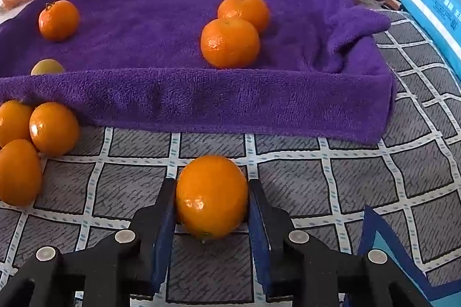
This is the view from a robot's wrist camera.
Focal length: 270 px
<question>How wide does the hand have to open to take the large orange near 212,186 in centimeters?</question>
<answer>2.9 cm</answer>
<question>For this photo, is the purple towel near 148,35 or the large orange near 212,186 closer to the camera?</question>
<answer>the large orange</answer>
